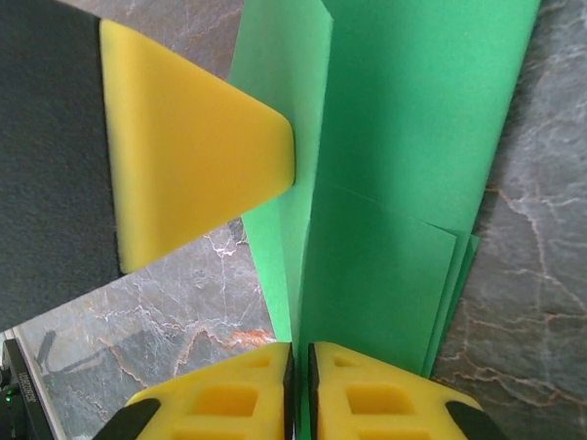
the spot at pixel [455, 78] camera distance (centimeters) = 7.1
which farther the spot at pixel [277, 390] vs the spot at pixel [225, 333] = spot at pixel [225, 333]
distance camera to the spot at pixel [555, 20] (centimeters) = 6.3
